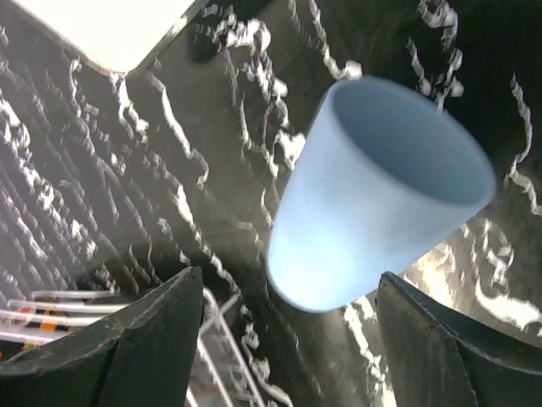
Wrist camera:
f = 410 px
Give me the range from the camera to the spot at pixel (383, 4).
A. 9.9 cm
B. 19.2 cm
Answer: B.
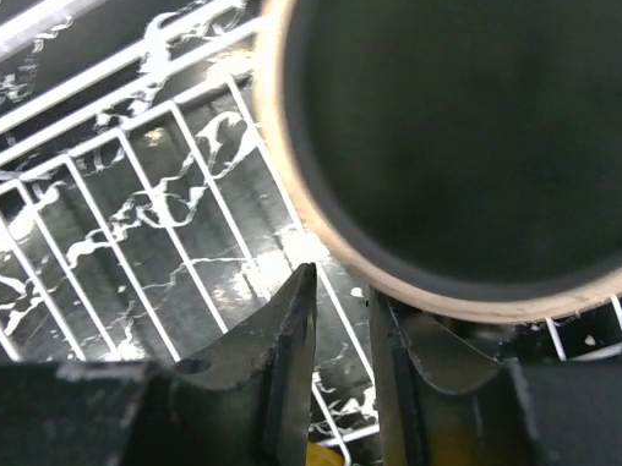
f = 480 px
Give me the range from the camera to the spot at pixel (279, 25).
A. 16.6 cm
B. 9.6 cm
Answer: B.
